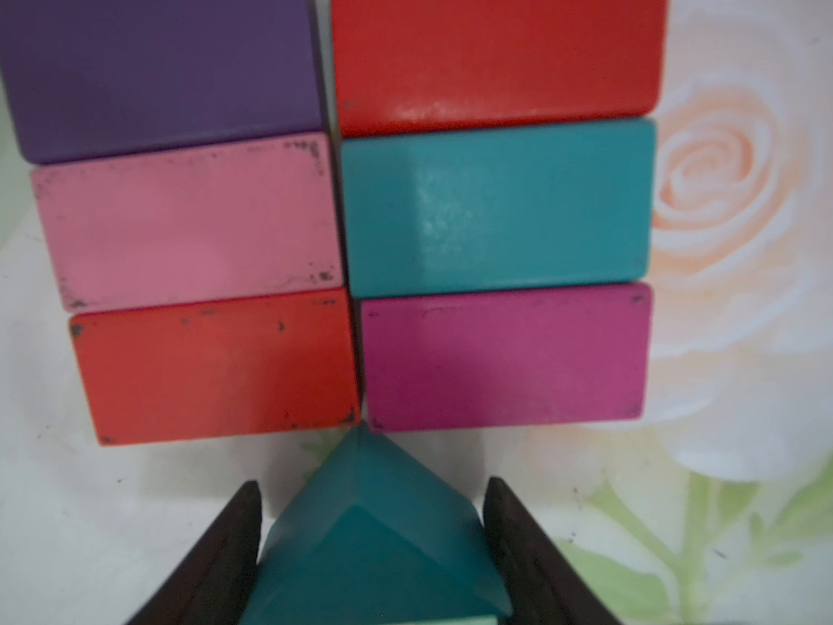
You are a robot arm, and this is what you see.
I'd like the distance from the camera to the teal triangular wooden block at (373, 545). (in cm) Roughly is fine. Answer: 7
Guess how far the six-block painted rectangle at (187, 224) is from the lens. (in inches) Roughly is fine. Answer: 3
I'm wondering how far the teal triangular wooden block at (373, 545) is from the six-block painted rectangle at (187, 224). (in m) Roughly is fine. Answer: 0.07
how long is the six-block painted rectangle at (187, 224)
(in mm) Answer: 62
